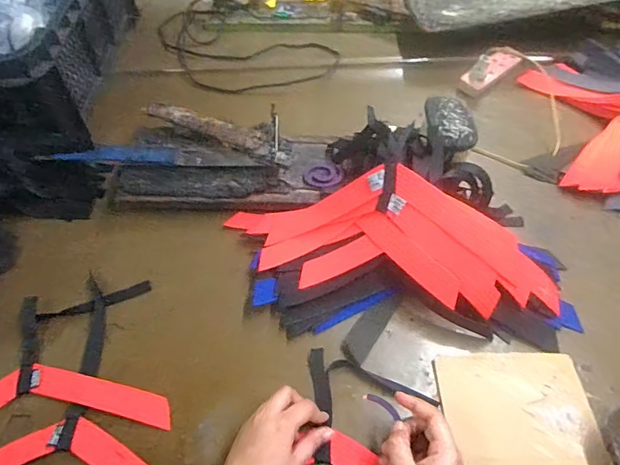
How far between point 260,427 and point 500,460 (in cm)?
25.2

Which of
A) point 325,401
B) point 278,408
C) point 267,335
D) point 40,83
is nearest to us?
point 278,408

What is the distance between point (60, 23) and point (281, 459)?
0.720 meters

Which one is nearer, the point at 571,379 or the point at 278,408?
the point at 278,408

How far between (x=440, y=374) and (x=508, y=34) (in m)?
0.805

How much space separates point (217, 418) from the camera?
489 mm

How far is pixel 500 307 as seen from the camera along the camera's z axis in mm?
538

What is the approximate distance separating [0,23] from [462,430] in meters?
0.821

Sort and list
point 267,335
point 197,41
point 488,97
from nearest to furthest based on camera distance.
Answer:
point 267,335, point 488,97, point 197,41

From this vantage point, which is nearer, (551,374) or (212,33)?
(551,374)

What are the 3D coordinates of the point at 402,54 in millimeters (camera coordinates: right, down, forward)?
(193, -372, 971)

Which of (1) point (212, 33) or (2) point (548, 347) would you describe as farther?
(1) point (212, 33)

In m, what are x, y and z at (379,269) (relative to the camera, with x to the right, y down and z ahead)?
(0.088, 0.048, 0.578)

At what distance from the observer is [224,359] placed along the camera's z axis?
535 millimetres

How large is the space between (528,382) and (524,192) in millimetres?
313

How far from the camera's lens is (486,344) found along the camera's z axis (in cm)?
53.9

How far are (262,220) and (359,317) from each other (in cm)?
19.4

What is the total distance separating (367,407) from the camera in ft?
1.600

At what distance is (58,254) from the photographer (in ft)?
2.022

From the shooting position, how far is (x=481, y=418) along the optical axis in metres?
0.484

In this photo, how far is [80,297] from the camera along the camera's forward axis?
58.7cm

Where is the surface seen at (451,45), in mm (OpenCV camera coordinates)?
(297, -395, 983)

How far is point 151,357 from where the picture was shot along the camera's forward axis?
1.774 ft
